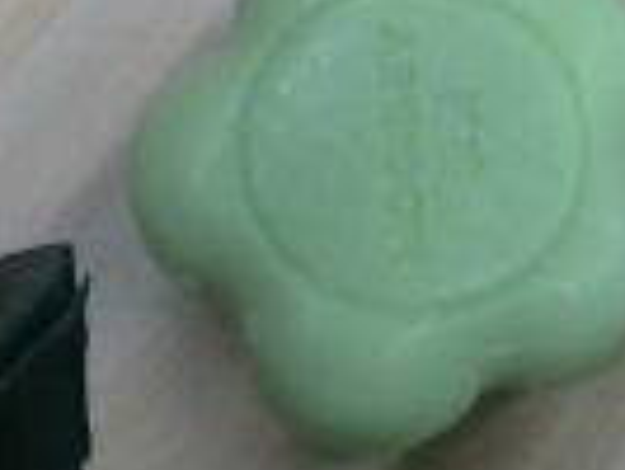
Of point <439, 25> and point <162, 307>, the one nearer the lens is point <439, 25>.
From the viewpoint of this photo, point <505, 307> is 11 centimeters away.
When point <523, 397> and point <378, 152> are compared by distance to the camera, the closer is point <378, 152>.
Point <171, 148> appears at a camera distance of 11 centimeters.
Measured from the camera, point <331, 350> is 11 centimeters away.
